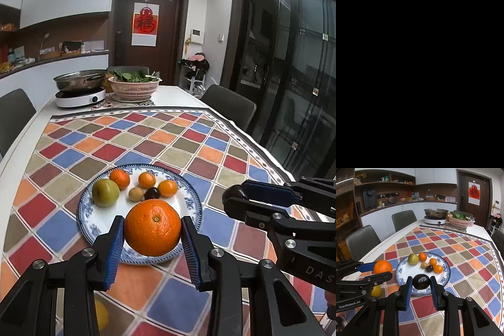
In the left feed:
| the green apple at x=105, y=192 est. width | 4.8 cm |
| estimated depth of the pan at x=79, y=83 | 58.9 cm |
